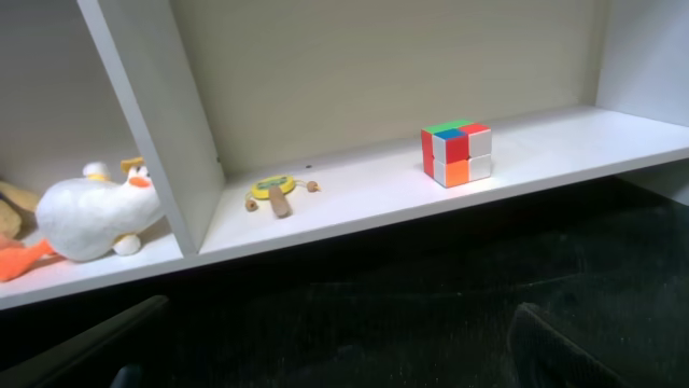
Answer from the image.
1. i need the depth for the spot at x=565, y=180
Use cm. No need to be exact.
Maybe 33 centimetres.
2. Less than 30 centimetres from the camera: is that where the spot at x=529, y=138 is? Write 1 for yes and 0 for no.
0
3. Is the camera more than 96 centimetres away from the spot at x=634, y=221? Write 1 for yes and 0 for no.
0
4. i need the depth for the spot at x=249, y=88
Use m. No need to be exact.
Estimated at 0.44 metres.
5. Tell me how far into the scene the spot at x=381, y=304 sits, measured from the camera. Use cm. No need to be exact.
The camera is 34 centimetres from the spot at x=381, y=304.
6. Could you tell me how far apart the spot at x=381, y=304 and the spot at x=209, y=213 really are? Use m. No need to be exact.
Around 0.20 metres.
